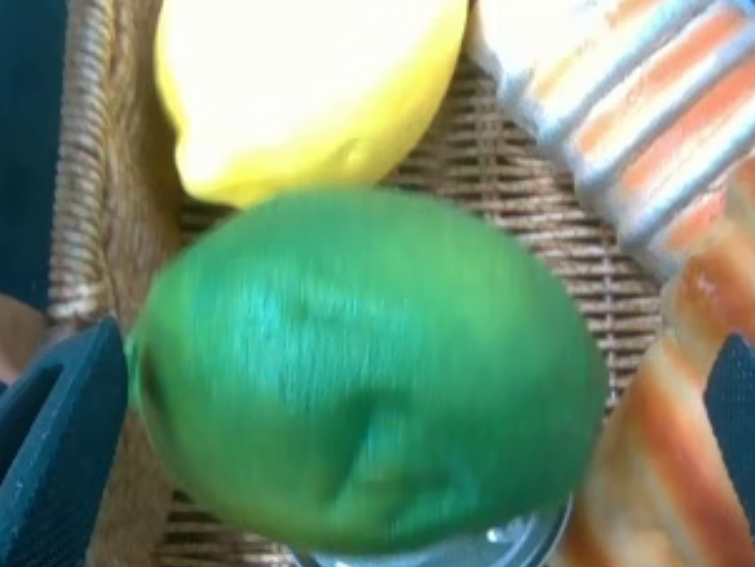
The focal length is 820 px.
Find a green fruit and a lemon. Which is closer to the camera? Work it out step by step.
Green fruit: at (369, 372), depth ≈ 11.4 cm
Lemon: at (314, 23), depth ≈ 17.0 cm
Comparison: 11.4 < 17.0
Closer: green fruit
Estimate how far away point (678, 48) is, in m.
0.188
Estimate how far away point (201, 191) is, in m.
0.188
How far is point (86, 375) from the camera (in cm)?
11.2
